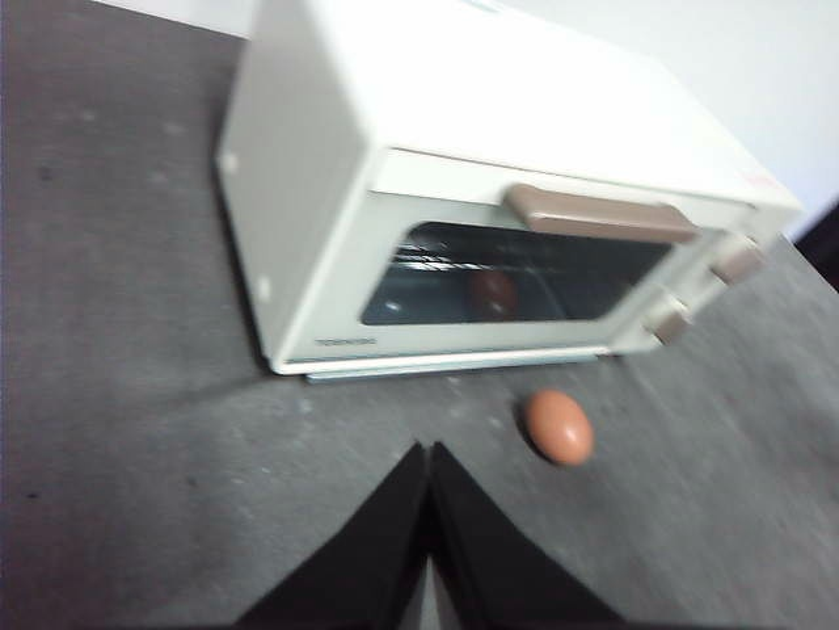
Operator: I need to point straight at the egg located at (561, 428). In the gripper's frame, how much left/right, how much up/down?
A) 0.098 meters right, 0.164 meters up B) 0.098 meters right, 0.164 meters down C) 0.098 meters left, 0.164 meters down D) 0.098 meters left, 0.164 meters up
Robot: B) 0.098 meters right, 0.164 meters down
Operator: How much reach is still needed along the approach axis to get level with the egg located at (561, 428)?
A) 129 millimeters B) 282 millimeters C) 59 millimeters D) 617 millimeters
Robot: B) 282 millimeters
